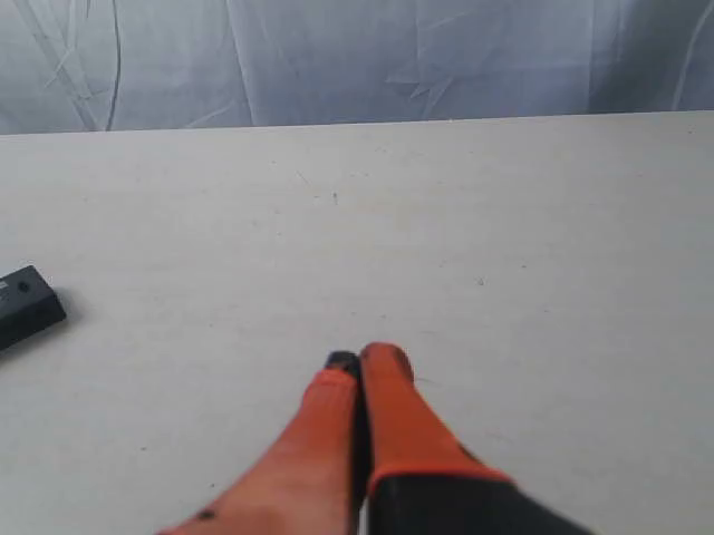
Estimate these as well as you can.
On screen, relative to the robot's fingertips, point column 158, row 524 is lower.
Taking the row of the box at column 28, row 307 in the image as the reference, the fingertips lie below it.
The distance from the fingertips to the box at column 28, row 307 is 0.359 metres.
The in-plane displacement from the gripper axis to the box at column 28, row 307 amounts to 0.230 metres to the left and 0.105 metres down.
